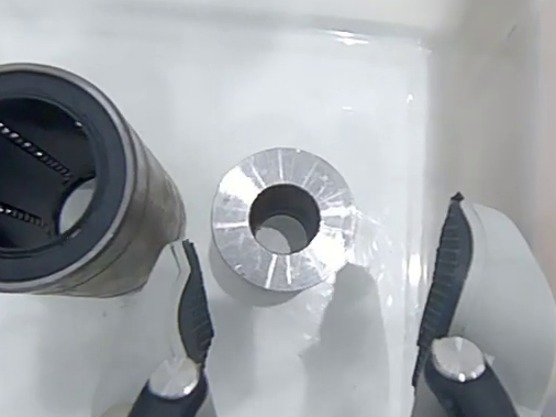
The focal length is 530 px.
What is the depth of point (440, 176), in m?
0.194
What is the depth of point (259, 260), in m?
0.135
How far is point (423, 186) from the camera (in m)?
0.196
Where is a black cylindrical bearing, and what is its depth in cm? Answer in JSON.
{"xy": [29, 186], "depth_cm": 15.3}
